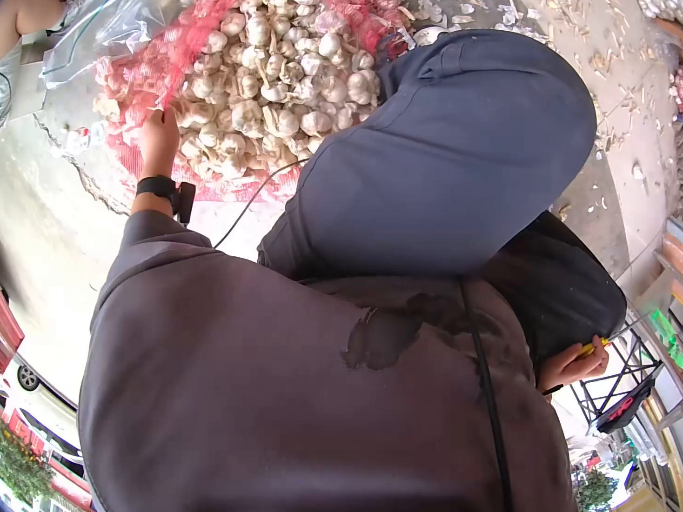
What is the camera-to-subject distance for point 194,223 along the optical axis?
2.351ft

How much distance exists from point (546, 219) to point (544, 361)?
0.34 meters

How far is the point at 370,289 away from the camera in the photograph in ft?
0.82

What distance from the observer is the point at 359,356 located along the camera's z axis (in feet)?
0.47

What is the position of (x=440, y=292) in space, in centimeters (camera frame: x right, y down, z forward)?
(8.9, 3.3, 24.7)

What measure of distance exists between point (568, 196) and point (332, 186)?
0.87 m

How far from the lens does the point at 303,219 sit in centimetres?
28.9

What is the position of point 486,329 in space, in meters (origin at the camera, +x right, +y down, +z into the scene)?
(0.128, 0.066, 0.226)

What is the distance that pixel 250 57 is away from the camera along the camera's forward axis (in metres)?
0.41

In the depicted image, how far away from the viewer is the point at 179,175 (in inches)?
19.57

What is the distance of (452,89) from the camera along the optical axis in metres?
0.19

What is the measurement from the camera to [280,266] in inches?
12.90

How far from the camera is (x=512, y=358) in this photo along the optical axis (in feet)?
0.73

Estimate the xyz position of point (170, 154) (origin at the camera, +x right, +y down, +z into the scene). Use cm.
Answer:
(-24.7, -14.3, 33.8)
